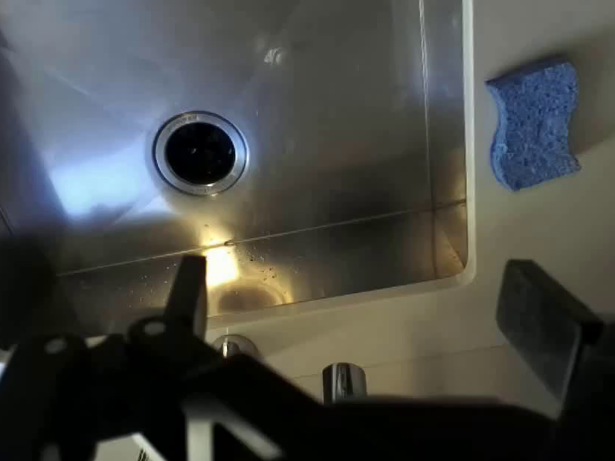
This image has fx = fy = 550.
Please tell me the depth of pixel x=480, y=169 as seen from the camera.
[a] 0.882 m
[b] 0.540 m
b
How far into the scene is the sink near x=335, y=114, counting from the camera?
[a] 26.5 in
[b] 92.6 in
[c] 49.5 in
a
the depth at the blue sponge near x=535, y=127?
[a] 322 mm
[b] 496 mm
b
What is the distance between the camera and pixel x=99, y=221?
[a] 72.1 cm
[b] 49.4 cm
a
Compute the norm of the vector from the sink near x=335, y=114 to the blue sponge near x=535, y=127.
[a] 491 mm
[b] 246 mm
b
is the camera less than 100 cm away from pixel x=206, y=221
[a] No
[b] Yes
b
